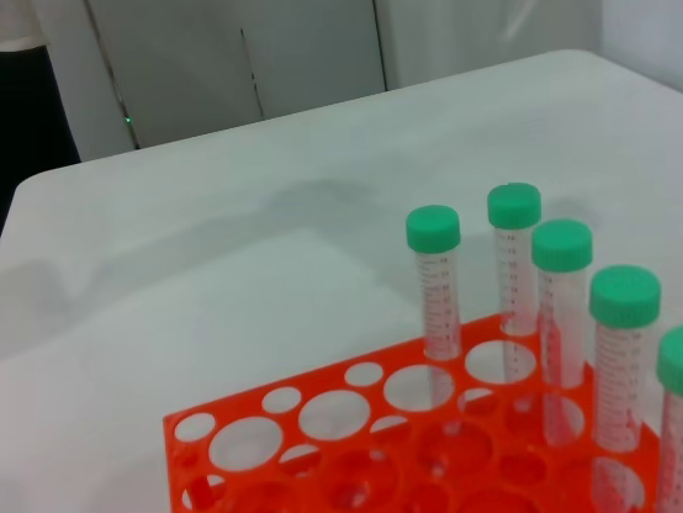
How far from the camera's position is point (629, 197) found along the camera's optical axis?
1.804ft

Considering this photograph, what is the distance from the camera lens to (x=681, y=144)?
607 mm

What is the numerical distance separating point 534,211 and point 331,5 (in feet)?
5.367

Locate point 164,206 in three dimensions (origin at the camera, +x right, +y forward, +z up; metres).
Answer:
(-0.153, 0.652, 0.043)

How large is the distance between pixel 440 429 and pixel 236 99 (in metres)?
1.721

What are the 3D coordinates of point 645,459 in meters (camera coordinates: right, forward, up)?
(0.109, 0.270, -0.073)

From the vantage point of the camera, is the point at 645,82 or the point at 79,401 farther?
the point at 645,82

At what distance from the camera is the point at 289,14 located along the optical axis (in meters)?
1.833

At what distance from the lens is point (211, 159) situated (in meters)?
0.727

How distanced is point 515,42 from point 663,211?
2.634 ft

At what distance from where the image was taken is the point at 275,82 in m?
1.921

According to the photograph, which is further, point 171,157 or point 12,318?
point 171,157

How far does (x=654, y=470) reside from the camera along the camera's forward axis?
10.47 inches

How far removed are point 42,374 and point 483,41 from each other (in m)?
1.108

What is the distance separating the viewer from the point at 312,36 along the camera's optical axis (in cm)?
186.6

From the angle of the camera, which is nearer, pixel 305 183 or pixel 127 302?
pixel 127 302

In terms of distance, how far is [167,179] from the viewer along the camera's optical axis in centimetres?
70.1

